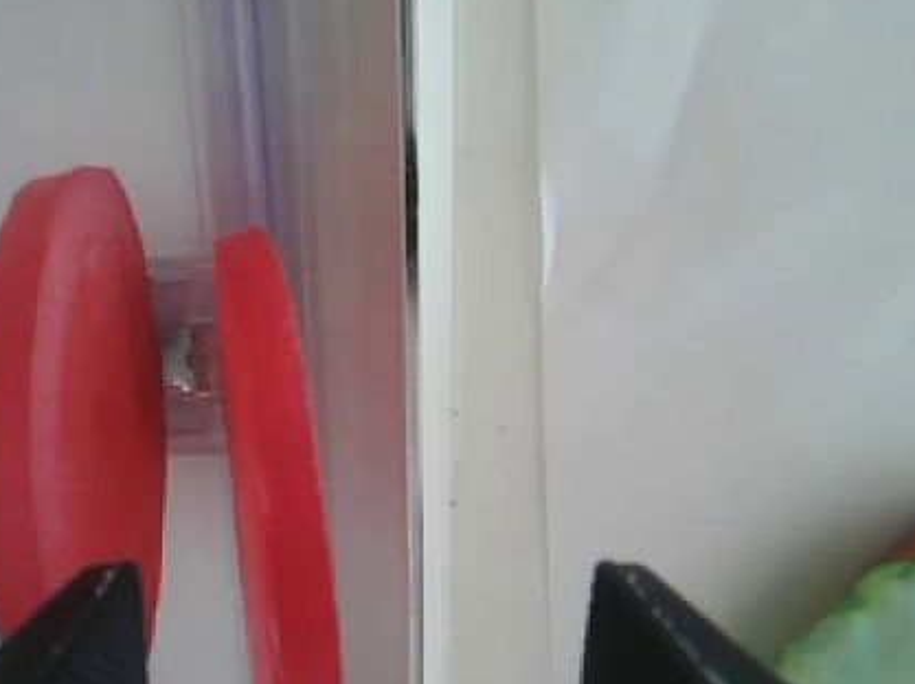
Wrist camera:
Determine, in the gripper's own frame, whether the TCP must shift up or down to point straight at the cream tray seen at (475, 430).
Down.
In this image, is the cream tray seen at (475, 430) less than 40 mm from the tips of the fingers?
No.
